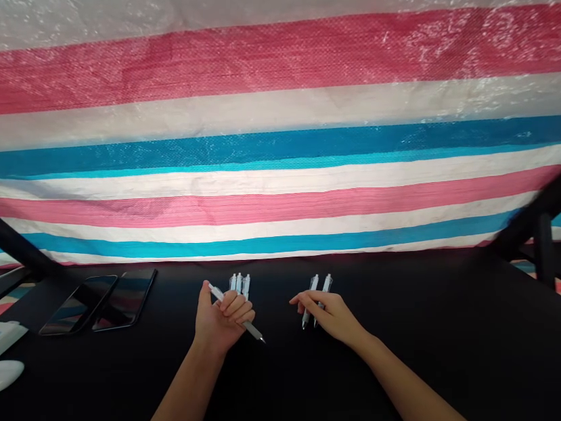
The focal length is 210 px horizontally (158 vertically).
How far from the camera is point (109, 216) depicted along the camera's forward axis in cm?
36.0

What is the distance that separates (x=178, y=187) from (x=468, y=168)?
1.560ft

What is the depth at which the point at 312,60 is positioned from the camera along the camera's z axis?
23.4cm

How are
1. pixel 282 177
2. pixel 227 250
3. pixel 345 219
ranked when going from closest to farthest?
pixel 282 177 < pixel 345 219 < pixel 227 250

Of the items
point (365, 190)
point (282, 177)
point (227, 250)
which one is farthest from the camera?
point (227, 250)

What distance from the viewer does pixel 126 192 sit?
0.36 m

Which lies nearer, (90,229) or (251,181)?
(251,181)

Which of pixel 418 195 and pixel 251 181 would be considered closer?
pixel 251 181

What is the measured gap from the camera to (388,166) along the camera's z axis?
13.12 inches

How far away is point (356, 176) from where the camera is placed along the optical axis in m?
0.34

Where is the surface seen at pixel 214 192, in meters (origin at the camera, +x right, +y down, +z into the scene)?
(-0.111, -0.041, 0.350)

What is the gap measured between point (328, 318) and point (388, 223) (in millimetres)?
255

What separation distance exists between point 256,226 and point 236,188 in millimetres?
105

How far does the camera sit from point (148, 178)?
13.39 inches

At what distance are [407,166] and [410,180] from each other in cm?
3.9

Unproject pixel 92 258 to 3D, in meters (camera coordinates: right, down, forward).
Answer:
(-0.458, 0.156, 0.491)

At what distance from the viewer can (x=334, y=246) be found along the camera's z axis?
0.48 m

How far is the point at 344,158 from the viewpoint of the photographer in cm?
31.2

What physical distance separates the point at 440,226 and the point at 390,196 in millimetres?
201

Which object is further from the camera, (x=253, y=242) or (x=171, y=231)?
(x=253, y=242)

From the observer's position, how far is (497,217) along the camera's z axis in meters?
0.51

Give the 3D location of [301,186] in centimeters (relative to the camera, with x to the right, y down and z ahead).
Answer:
(3.2, -5.1, 34.3)

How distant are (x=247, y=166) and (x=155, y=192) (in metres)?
0.18
